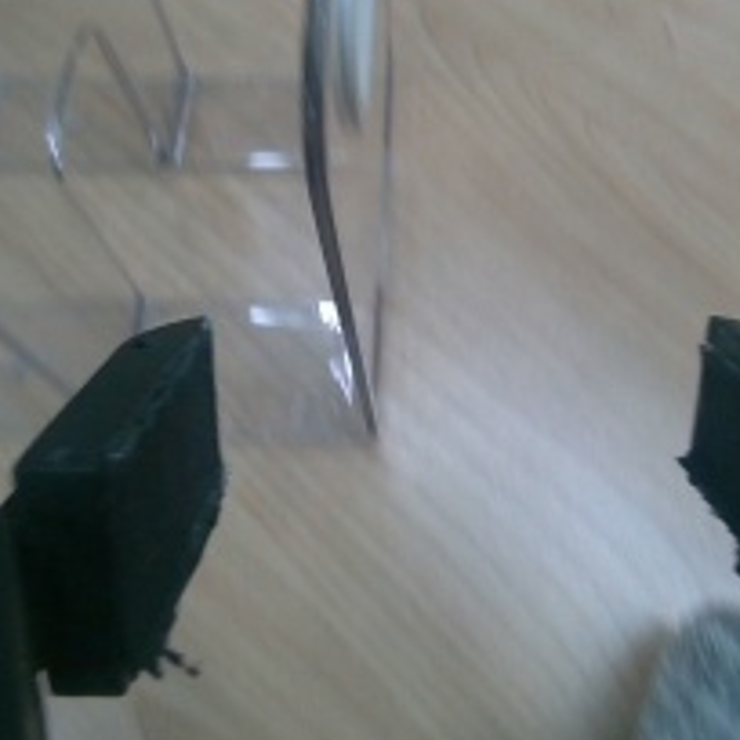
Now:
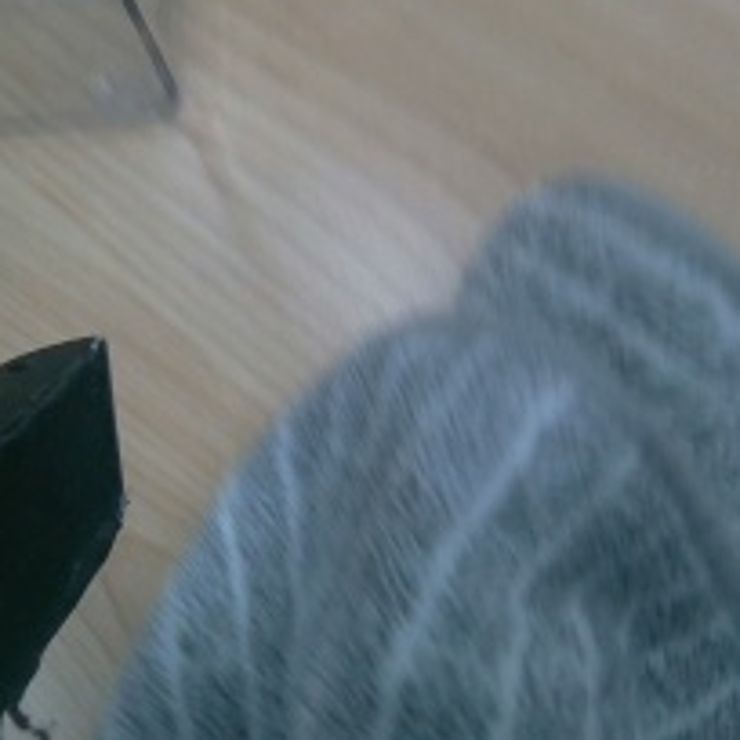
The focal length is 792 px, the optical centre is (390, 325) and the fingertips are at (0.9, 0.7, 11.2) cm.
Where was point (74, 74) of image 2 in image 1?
[281, 390]
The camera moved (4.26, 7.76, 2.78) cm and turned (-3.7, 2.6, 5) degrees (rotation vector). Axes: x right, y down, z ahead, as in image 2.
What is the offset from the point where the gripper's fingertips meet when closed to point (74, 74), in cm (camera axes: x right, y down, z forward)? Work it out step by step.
Same point in image 1: (281, 390)
Lens distortion: small
Corrected for the turn = (281, 390) rotated by (3.7, -2.6, -5) degrees = (249, 350)
Parallax in y = 350 - 74 = 276 px
Pixels from centre = 350 - 325 = 25 px
Depth = (focal length * move down - pixels from centre * move ahead) / parallax = (792 * 7.76 - 25 * 2.78) / 276 = (6145.92 - 69.5) / 276 = 6076.42 / 276 = 22.0 cm
Right of the camera = (x - centre x) * depth / focal length = (74 - 390) * 22.0 / 792 = -8.8 cm
Down from the camera = (y - centre y) * depth / focal length = (74 - 325) * 22.0 / 792 = -7.0 cm
Offset = (right, down, depth) - fingertips = (-8.8, -7.0, 22.0) - (0.9, 0.7, 11.2) = (-9.7, -7.7, 10.8) cm
Is that point where the fingertips would close? no
